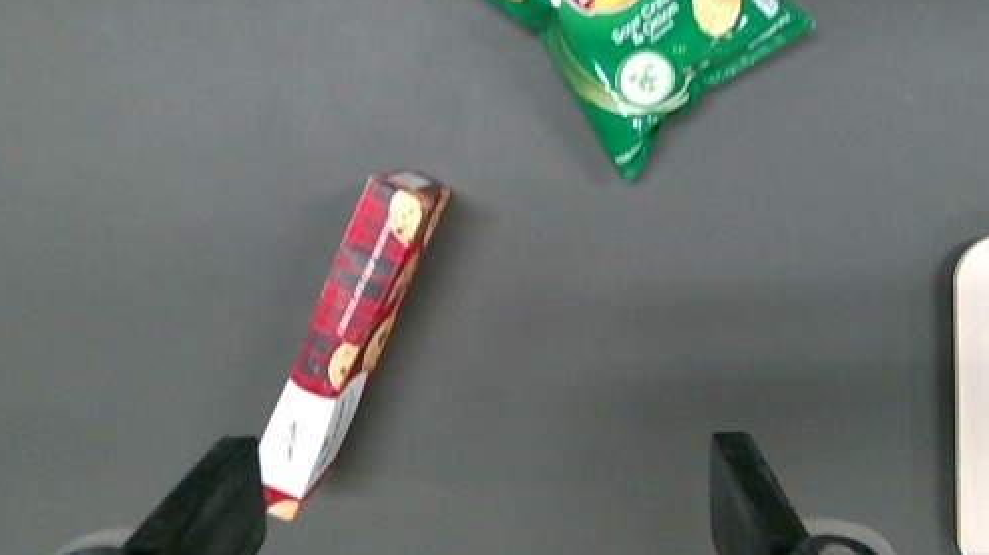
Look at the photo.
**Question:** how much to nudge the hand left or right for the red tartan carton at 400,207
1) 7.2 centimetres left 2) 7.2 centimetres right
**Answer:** 1) 7.2 centimetres left

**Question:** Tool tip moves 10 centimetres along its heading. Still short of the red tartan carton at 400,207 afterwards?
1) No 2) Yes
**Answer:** 2) Yes

